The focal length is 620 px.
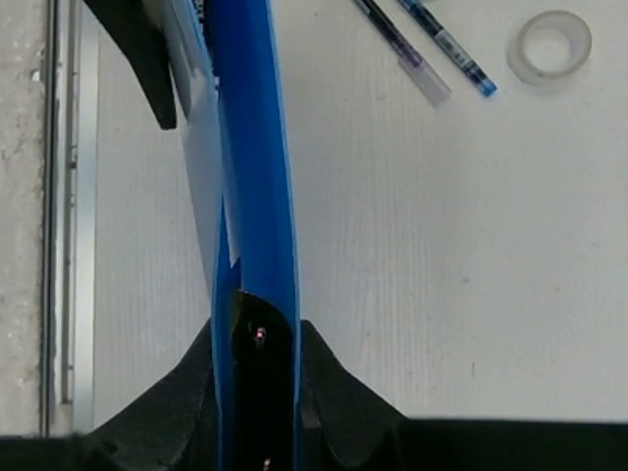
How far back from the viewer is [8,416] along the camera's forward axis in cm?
42.7

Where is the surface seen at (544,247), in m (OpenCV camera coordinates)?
(0.161, 0.008, 0.448)

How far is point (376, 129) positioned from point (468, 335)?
6.28 inches

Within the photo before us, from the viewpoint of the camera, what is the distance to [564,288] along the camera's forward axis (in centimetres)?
44.6

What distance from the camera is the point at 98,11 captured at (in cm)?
18.0

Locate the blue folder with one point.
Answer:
[248, 91]

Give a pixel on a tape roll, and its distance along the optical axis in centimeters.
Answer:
(550, 46), 45.5 centimeters

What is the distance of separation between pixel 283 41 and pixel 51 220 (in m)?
0.216

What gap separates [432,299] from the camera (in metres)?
0.444

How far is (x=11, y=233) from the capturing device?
435 millimetres

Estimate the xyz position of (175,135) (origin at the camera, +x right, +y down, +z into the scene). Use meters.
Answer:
(-0.102, -0.073, 0.446)

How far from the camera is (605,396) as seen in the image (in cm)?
44.3

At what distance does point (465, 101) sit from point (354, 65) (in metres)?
0.084

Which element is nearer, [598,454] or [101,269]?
[598,454]

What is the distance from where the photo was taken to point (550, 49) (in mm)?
455

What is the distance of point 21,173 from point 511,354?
1.231 feet

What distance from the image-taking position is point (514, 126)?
45.2cm

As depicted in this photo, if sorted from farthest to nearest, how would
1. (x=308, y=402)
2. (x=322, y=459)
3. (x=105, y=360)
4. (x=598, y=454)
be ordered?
(x=105, y=360) → (x=308, y=402) → (x=322, y=459) → (x=598, y=454)

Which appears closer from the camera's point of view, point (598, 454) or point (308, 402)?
point (598, 454)
